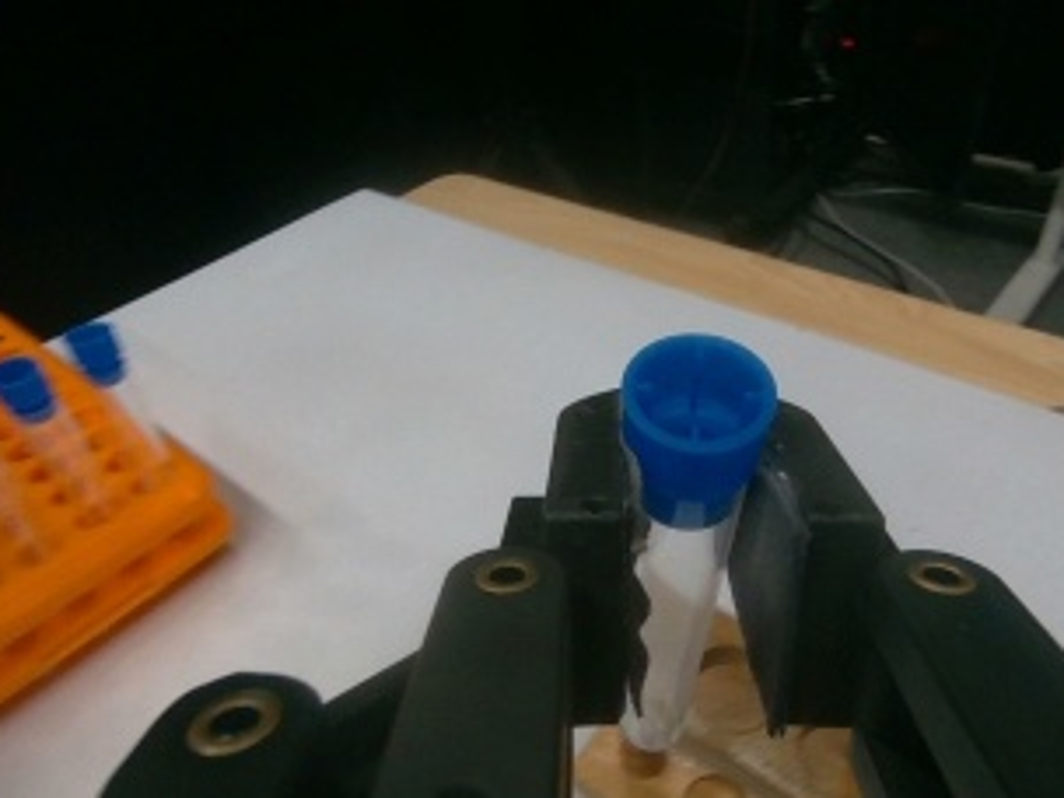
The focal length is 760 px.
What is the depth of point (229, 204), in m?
1.135
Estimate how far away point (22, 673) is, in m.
0.278
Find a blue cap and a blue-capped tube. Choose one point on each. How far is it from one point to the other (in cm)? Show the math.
Blue cap: at (701, 404), depth ≈ 8.4 cm
Blue-capped tube: at (15, 376), depth ≈ 24.9 cm
Offset in the image plane ≈ 20.5 cm
Depth offset = 24.9 - 8.4 = 16.5 cm
Straight-line distance = √(offset in the image plane² + depth offset²) = √(20.5² + 16.5²) = 26.3 cm
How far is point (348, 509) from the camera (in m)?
0.356
